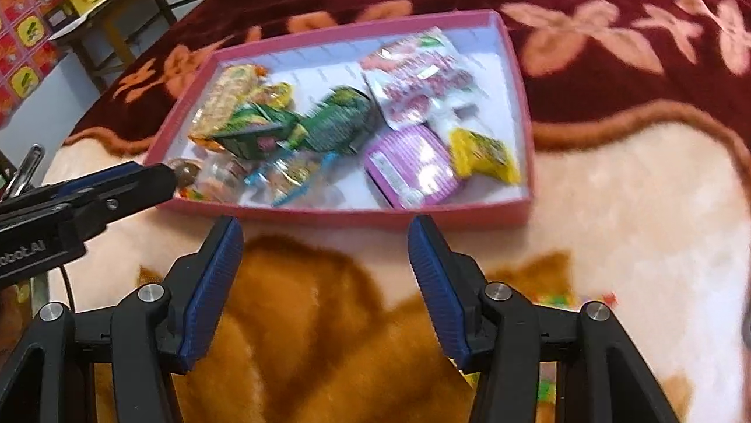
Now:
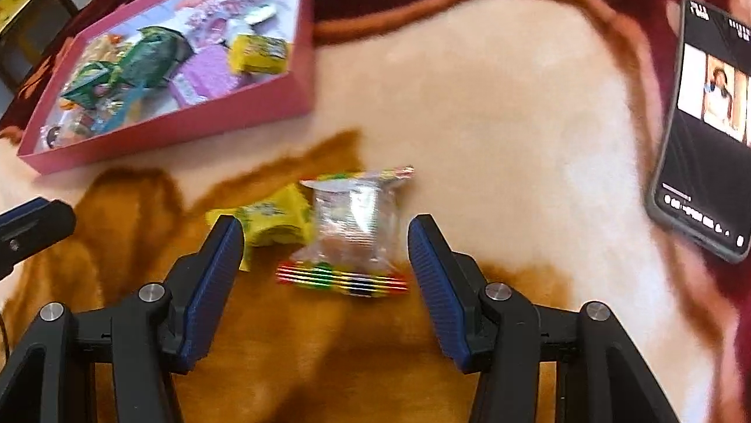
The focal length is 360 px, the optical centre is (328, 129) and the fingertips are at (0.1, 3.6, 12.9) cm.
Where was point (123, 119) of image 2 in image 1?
[305, 192]
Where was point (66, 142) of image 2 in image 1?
[217, 194]
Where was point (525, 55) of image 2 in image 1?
[691, 193]
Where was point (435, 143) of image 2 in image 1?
[626, 270]
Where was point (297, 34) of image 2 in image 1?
[523, 142]
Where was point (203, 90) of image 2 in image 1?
[414, 181]
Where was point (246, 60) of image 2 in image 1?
[475, 164]
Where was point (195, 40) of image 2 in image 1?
[389, 112]
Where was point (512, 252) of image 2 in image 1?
[663, 363]
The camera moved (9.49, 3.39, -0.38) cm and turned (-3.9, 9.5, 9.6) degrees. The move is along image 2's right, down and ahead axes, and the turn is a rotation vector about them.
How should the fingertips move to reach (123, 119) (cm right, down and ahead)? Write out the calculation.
In image 1: (305, 192)
Lens distortion: too large to triangulate
Depth by eye ≈ 21.4 cm
Right of the camera ≈ -13.8 cm
Down from the camera ≈ -0.7 cm
Offset = (right, down, depth) - fingertips = (-13.8, -0.7, 21.4) - (0.1, 3.6, 12.9) = (-13.9, -4.3, 8.5) cm
If I closed now, would that point be between the fingertips? no
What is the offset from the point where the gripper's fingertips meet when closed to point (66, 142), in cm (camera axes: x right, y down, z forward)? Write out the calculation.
In image 1: (217, 194)
Lens distortion: too large to triangulate
Depth by eye ≈ 23.6 cm
Right of the camera ≈ -21.3 cm
Down from the camera ≈ 1.0 cm
Offset = (right, down, depth) - fingertips = (-21.3, 1.0, 23.6) - (0.1, 3.6, 12.9) = (-21.4, -2.6, 10.7) cm
If I closed now, would that point be between the fingertips? no
